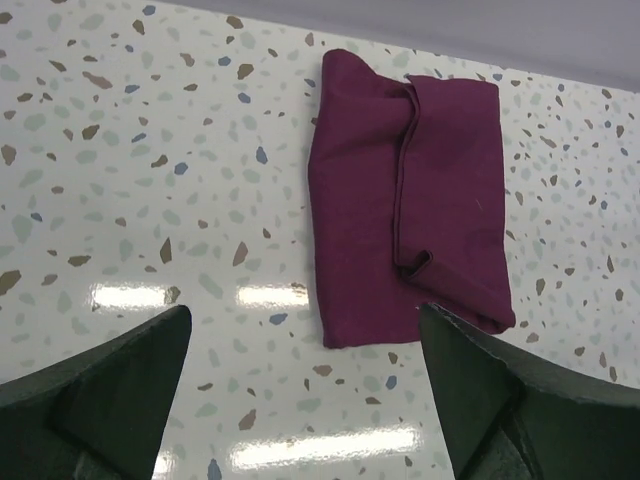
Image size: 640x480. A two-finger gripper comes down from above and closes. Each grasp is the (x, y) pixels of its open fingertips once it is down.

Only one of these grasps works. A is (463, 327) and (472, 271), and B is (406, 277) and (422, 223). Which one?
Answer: A

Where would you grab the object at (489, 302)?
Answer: [[454, 261], [461, 327]]

